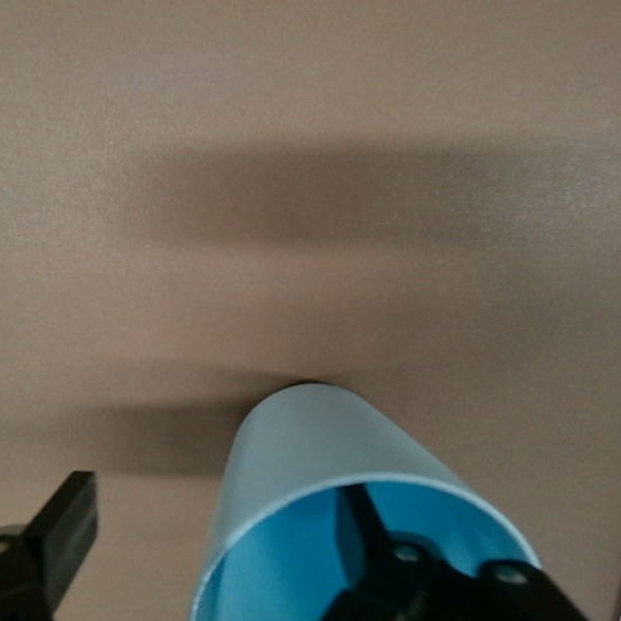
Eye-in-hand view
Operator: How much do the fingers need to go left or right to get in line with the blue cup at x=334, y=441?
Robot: 0.032 m to the right
